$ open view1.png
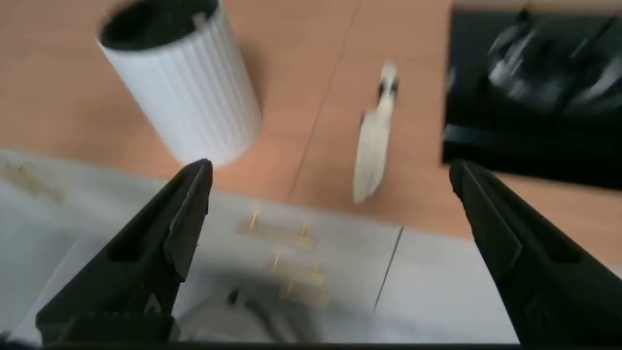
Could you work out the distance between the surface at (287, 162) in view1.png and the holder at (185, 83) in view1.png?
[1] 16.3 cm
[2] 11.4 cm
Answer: [1]
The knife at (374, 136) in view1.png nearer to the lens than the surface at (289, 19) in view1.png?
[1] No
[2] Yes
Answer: [2]
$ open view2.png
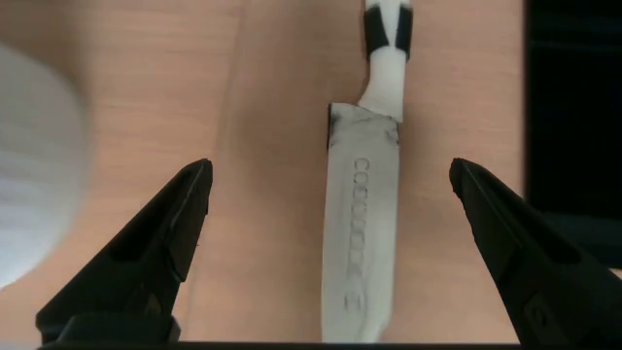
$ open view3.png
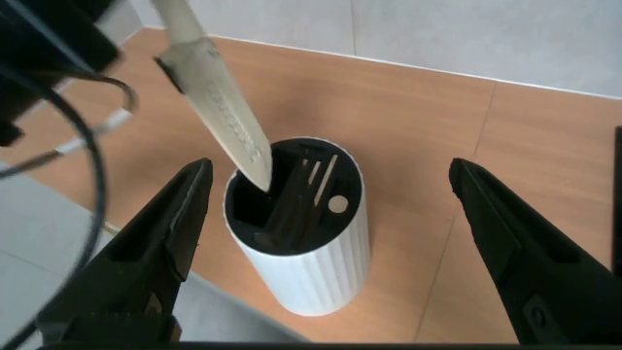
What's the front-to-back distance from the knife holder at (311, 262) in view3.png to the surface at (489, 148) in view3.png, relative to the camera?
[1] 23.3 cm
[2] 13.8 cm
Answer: [1]
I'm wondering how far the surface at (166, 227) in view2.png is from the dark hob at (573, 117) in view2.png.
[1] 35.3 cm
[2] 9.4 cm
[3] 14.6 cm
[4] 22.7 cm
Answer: [4]
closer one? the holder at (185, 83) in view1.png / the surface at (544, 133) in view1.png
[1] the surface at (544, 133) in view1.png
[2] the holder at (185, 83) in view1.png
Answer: [2]
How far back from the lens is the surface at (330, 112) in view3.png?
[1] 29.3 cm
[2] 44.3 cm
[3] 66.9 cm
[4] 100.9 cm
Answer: [3]
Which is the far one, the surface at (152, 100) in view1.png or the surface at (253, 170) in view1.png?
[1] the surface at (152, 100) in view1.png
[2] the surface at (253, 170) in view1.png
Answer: [2]
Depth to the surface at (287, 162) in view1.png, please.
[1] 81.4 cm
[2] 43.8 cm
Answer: [2]
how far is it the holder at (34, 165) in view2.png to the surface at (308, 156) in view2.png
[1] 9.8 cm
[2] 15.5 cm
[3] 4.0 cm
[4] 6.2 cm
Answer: [2]
